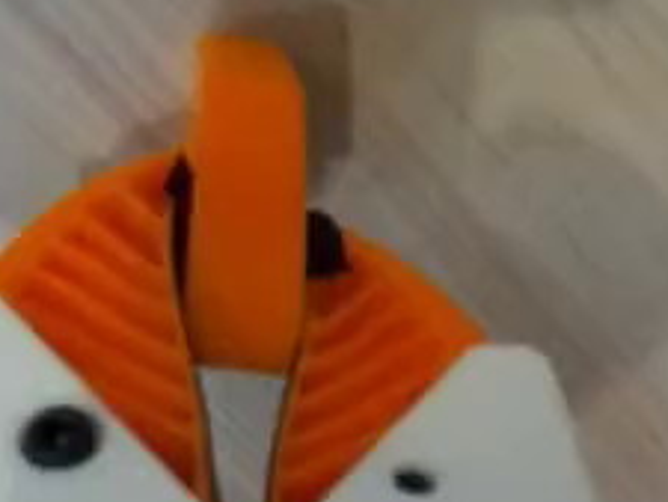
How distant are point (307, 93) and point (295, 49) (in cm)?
1.1

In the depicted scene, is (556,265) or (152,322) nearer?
(152,322)

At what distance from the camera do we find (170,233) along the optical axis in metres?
0.177

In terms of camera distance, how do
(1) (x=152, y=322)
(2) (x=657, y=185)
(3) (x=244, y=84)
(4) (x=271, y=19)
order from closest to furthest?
(1) (x=152, y=322) → (3) (x=244, y=84) → (4) (x=271, y=19) → (2) (x=657, y=185)

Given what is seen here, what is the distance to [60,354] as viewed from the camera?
0.507 ft

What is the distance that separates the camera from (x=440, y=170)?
10.10 inches

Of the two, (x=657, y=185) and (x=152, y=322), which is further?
(x=657, y=185)

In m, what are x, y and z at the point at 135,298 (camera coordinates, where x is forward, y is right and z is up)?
(0.165, -0.031, -0.007)

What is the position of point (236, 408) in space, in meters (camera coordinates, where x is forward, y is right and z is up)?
(0.255, -0.023, -0.036)

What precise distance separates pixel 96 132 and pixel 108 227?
7.4 centimetres

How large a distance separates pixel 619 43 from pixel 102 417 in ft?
0.536

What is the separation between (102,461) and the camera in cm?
12.9

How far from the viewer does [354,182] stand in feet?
0.836

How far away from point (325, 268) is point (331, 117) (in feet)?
0.247

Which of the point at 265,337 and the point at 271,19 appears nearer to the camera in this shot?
the point at 265,337

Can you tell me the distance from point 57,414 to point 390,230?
0.134 meters

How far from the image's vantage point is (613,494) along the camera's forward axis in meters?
0.292

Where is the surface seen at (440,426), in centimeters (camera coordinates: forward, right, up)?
(15.3, 1.4, -2.4)

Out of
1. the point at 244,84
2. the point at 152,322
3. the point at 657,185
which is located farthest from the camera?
the point at 657,185

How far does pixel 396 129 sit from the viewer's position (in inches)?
9.91

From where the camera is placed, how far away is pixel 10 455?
13.0cm

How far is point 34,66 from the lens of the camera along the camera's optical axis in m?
0.236

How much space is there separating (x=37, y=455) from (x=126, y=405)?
19 millimetres
